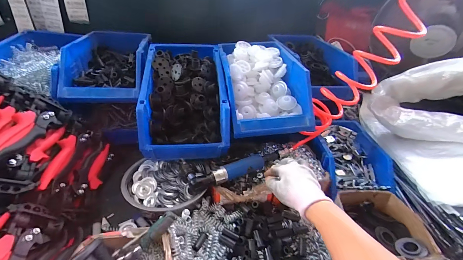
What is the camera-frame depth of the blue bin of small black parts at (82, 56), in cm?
68.7
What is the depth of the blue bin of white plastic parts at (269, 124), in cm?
64.0
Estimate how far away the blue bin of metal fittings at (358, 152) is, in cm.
61.9
